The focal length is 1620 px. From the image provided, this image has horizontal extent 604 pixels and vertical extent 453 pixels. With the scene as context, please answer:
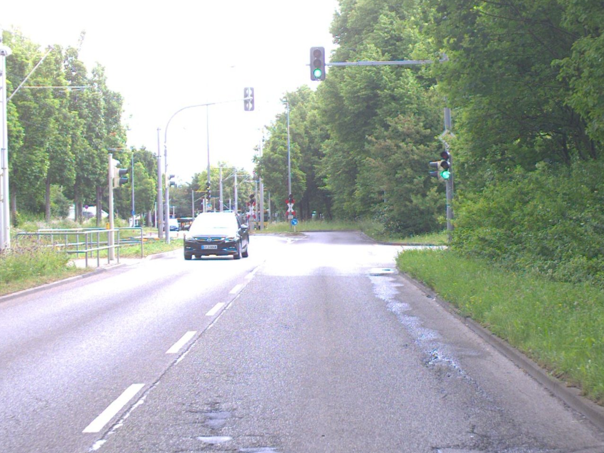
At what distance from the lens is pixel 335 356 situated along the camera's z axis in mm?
17034

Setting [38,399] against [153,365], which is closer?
[38,399]

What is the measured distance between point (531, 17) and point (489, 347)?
630 inches

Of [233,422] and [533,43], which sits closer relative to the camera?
[233,422]

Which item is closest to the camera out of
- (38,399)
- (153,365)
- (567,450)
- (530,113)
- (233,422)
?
(567,450)

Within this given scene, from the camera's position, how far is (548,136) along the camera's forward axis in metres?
42.7

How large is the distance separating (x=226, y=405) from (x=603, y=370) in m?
2.97

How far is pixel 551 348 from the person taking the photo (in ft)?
49.9

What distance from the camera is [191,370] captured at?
1545 cm

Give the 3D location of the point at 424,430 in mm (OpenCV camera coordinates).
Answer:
(869, 1435, 11444)

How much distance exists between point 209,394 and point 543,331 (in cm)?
441

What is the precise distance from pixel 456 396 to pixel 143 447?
11.9 feet

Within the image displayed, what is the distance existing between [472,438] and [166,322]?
11457mm

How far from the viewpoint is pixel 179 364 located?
52.5 ft

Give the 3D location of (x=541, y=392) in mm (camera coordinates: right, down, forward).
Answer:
(2021, 1394, 13640)

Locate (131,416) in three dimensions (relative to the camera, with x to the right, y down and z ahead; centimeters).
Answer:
(-126, 139, 1194)

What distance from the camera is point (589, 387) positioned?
1280 centimetres

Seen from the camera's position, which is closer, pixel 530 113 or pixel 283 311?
pixel 283 311

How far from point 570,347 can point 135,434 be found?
511cm

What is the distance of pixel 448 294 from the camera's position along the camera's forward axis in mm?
27230

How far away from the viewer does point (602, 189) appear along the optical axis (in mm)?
26811

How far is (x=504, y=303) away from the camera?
20369 millimetres

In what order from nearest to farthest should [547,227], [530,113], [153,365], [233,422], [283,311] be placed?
[233,422] < [153,365] < [283,311] < [547,227] < [530,113]
